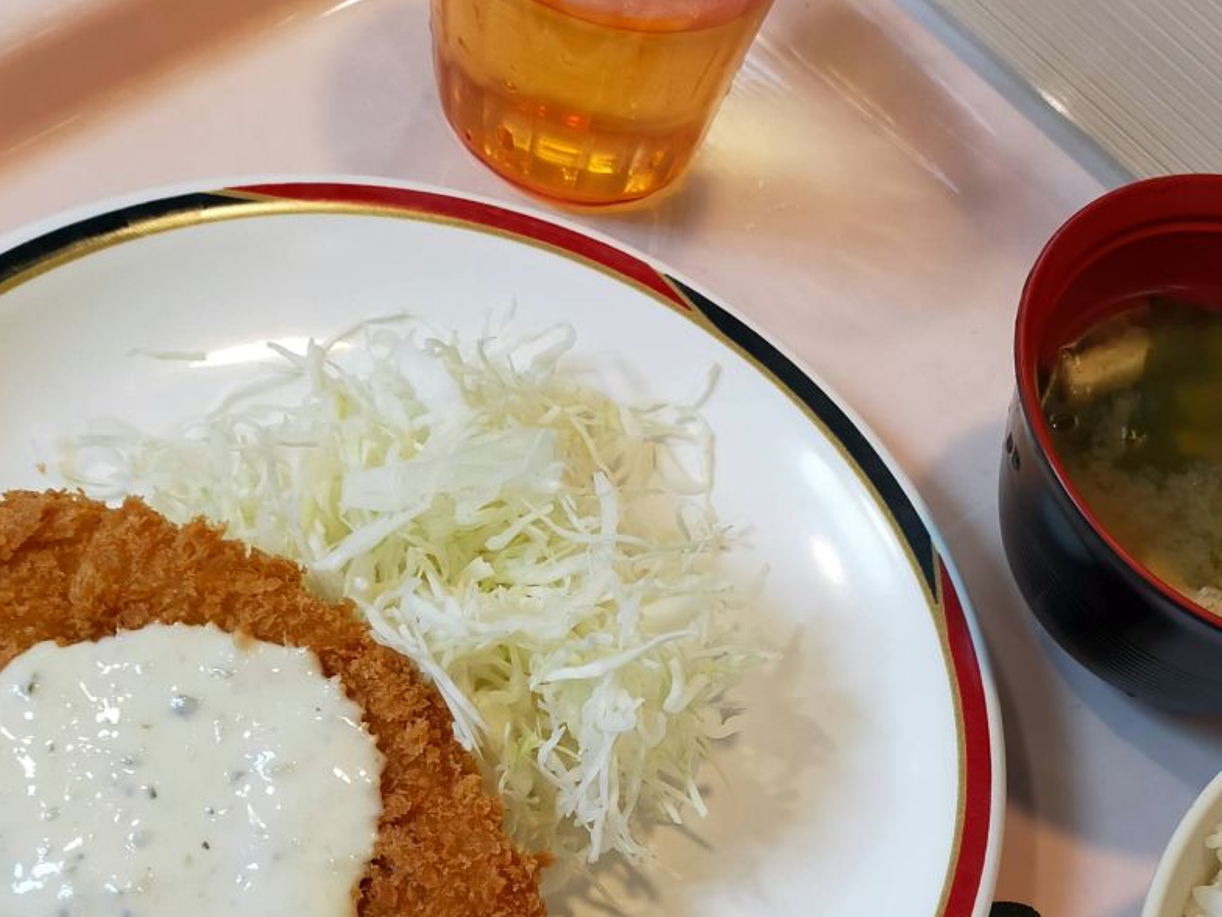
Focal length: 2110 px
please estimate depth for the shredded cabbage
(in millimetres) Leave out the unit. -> 398
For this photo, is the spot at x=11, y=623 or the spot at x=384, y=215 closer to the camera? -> spot at x=11, y=623
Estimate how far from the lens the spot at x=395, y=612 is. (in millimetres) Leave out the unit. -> 383
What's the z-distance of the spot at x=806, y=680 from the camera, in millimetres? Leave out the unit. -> 408
